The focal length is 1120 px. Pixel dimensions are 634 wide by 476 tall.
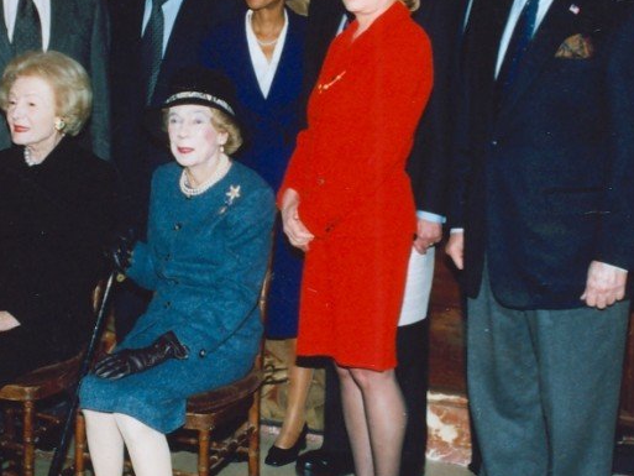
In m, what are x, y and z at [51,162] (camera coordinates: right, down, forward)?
(-0.90, -0.25, 3.73)

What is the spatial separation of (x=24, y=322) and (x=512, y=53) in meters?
1.78

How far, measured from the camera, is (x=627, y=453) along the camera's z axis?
401cm

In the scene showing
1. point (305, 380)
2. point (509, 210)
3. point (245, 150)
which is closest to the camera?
point (509, 210)

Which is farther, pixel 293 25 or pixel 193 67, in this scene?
pixel 293 25

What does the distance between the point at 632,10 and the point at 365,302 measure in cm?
113

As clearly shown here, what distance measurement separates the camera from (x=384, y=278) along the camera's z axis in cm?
347

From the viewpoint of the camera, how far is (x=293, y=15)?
4245 millimetres

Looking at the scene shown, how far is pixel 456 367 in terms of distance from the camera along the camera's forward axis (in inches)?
186

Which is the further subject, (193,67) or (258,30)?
(258,30)

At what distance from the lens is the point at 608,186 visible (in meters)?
3.13

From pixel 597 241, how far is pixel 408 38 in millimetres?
823

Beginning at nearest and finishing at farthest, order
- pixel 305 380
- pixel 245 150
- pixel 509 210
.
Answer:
1. pixel 509 210
2. pixel 245 150
3. pixel 305 380

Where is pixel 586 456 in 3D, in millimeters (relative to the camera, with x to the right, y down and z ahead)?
(753, 614, 3291)

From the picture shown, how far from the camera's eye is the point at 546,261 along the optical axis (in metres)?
3.18

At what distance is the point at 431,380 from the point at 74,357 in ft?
5.30

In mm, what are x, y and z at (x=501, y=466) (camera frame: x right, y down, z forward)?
(548, 686, 3486)

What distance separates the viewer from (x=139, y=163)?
4.41 metres

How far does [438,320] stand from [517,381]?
1.29m

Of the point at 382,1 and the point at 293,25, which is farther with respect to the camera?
the point at 293,25

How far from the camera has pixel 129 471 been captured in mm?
3874

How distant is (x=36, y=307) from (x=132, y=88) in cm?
107

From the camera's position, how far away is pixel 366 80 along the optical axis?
11.1 feet
